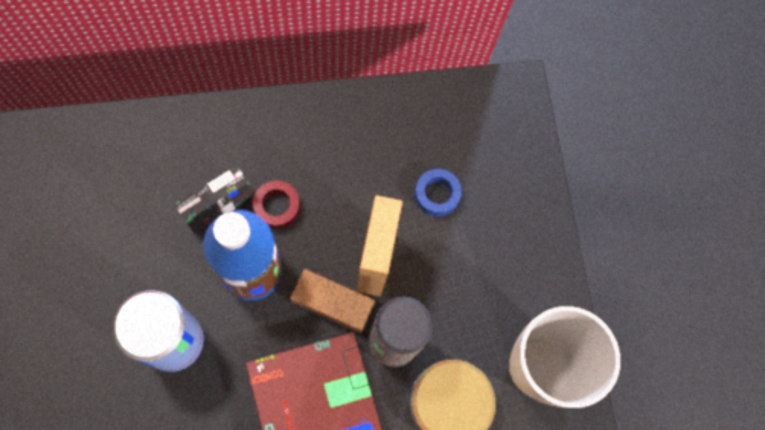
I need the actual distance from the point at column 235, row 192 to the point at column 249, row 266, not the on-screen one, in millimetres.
136
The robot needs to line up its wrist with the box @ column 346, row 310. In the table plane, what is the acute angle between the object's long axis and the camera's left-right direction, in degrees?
24
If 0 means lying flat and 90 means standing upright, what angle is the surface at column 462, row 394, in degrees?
0
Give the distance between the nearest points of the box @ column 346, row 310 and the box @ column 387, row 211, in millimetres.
5
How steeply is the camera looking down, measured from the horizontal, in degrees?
74
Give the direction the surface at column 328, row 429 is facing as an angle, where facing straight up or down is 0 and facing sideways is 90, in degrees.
0
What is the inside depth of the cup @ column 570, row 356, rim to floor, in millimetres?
113
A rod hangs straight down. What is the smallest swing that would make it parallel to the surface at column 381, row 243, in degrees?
90
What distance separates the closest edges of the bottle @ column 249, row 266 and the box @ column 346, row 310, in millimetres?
22
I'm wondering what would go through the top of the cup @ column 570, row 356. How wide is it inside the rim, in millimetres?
86
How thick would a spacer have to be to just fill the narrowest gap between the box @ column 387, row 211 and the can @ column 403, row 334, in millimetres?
25
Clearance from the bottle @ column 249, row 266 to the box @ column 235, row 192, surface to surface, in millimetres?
37
